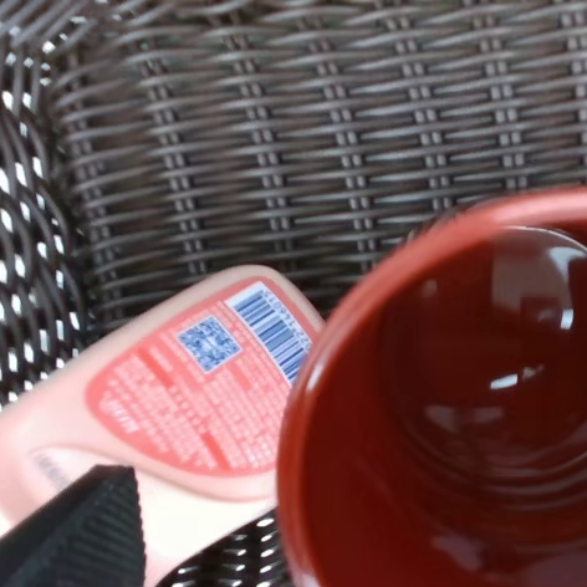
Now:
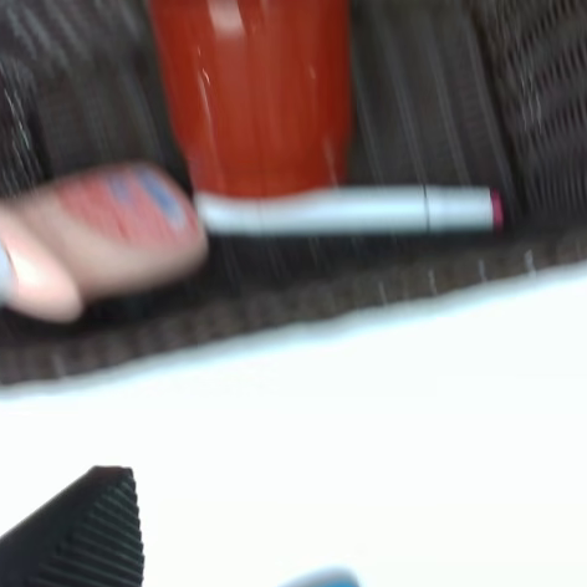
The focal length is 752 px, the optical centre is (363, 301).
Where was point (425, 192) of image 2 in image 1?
out of view
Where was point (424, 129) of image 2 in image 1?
out of view
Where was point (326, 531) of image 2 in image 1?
out of view
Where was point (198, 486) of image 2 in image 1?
out of view
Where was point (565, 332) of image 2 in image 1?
out of view
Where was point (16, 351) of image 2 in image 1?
out of view
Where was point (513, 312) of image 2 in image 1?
out of view
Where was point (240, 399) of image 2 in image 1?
out of view
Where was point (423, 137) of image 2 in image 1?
out of view
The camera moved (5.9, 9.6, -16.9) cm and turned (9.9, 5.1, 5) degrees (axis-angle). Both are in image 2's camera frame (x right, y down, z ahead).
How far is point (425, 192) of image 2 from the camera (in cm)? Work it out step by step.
Same point in image 1: out of view, so can't triangulate
Depth by eye ~ 36.4 cm
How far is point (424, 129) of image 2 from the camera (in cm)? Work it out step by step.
Same point in image 1: out of view, so can't triangulate
Depth by eye ~ 37.2 cm
